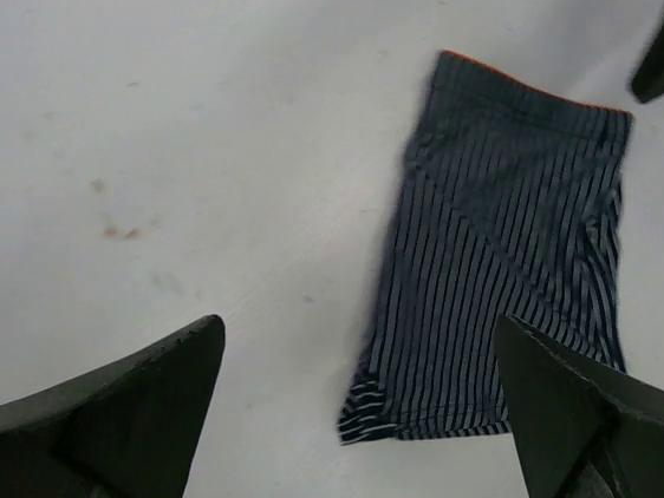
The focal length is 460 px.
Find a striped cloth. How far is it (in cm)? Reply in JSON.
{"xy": [502, 228], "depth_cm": 31.8}
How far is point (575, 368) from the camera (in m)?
0.097
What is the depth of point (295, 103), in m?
0.311
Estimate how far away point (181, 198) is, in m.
0.297
